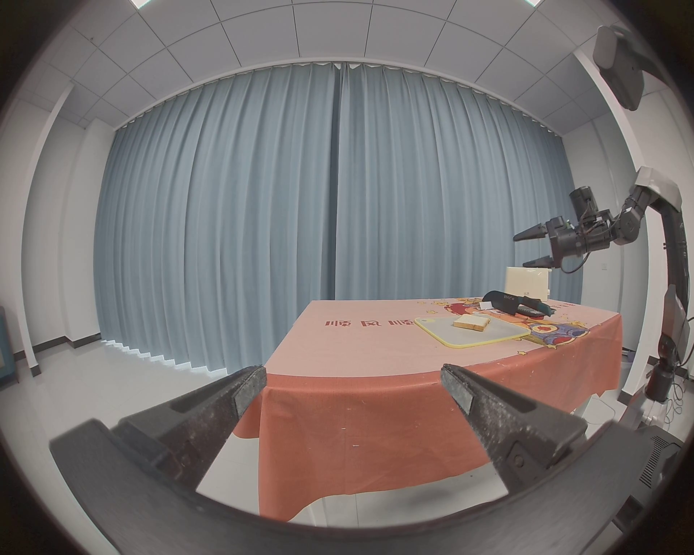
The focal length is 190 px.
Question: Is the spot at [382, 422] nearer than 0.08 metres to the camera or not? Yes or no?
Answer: No.

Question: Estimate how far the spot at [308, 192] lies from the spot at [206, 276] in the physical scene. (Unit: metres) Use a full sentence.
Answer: A straight line from the spot at [206, 276] to the spot at [308, 192] would be 0.99 metres long.

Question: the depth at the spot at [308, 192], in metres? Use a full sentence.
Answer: In this image, the depth of the spot at [308, 192] is roughly 1.22 metres.

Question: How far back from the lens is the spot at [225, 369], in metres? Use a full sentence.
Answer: In camera coordinates, the spot at [225, 369] has a depth of 1.31 metres.

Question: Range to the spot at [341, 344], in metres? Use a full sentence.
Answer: From the lens, the spot at [341, 344] is about 0.35 metres away.

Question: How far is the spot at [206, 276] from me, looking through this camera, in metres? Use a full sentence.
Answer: From the viewpoint of this photo, the spot at [206, 276] is 1.23 metres away.

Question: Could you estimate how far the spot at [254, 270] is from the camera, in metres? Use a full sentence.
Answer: Looking through the camera, the spot at [254, 270] is about 1.27 metres away.

